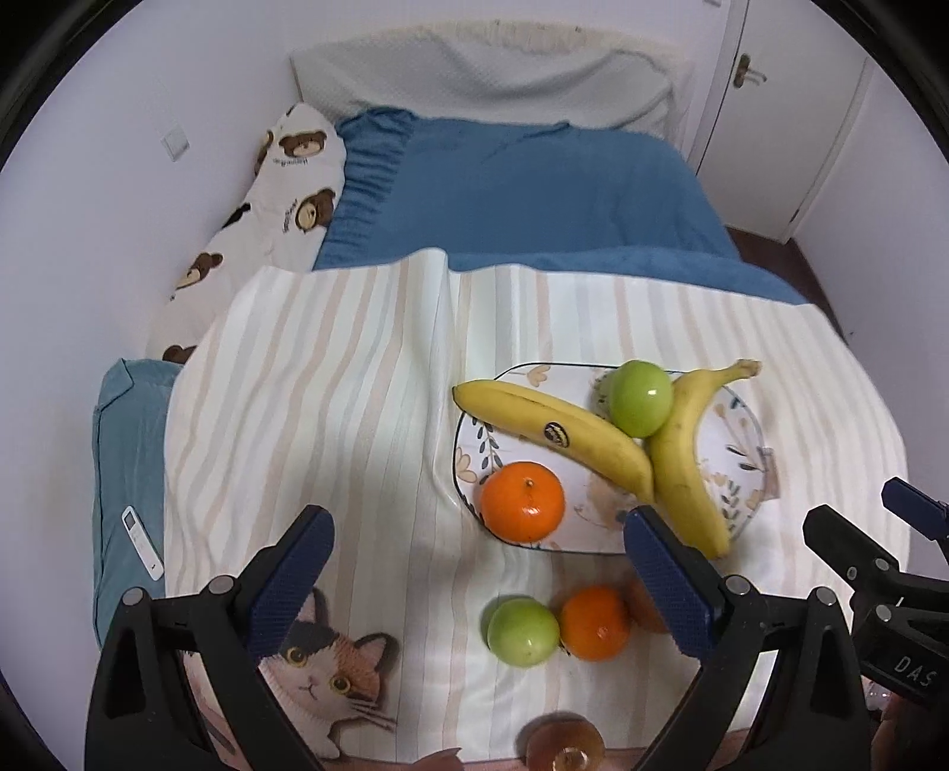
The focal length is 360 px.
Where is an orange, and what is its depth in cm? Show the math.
Pixel: (522, 502)
Opposite edges: (486, 526), (558, 479)
Size in the image = √((558 − 486)² + (526 − 479)²) = 86 px
True size ≈ 6.0 cm
Depth = focal length × true size / size in the image = 360 × 6.0 / 86 = 25.1 cm
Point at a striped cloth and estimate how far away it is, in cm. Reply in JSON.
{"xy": [333, 380], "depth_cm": 30.8}
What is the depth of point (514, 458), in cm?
29.7
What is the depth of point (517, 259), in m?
0.35
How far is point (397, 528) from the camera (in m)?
0.25
